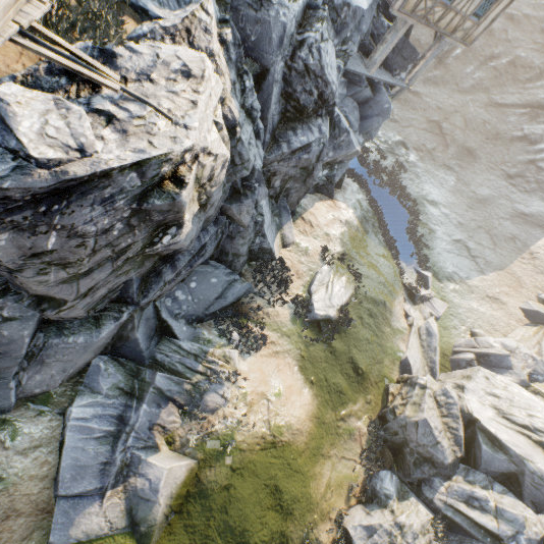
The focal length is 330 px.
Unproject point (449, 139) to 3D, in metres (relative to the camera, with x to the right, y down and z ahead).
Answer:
(16.87, -12.62, 29.38)

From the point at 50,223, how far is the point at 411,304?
19.5m

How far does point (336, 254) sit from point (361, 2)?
10767 mm

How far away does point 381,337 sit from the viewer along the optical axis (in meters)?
16.6

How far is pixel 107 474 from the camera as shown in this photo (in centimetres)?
863

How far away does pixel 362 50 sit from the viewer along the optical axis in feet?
55.8

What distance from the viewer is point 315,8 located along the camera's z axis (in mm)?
10131

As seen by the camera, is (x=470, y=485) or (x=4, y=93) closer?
(x=4, y=93)

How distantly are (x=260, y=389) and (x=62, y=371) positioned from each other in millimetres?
6094

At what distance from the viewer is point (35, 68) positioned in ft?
13.7

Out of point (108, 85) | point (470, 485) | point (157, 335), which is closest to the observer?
point (108, 85)

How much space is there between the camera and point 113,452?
8.84 metres

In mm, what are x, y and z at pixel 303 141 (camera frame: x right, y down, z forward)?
(1178, -4919, 11879)

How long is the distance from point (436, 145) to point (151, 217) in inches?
1215

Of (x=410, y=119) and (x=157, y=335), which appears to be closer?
(x=157, y=335)

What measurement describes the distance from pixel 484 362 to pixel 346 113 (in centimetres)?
1623

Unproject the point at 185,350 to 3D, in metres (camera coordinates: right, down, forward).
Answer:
(-2.73, 2.50, 10.77)

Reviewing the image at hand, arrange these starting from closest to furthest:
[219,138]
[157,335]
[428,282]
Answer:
[219,138] < [157,335] < [428,282]

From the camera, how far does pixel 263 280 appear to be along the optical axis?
13.5 metres

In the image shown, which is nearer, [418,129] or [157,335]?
[157,335]

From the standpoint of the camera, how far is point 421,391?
14.3 meters

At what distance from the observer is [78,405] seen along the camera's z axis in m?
8.72

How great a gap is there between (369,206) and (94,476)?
65.3ft
